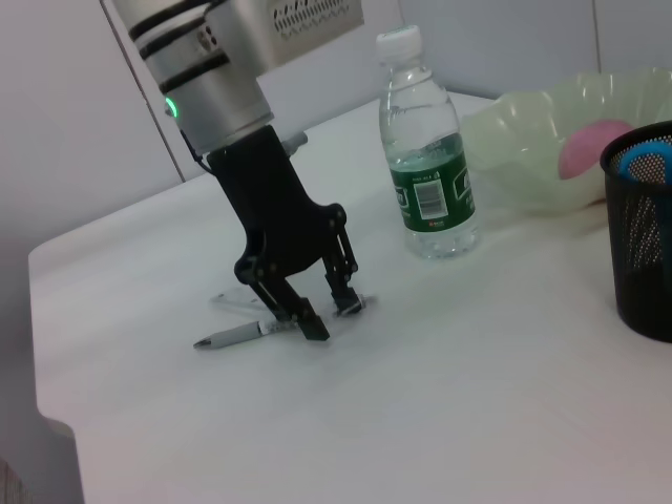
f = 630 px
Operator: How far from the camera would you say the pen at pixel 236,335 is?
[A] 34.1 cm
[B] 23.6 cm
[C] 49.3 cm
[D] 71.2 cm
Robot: [C]
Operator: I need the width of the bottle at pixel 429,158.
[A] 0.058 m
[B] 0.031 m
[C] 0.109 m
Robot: [A]
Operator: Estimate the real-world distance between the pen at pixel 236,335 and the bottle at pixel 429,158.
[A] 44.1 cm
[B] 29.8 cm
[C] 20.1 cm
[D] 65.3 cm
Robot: [C]
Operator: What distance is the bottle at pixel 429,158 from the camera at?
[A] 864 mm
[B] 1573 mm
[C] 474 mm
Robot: [C]
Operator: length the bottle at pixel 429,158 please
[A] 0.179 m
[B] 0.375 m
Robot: [A]
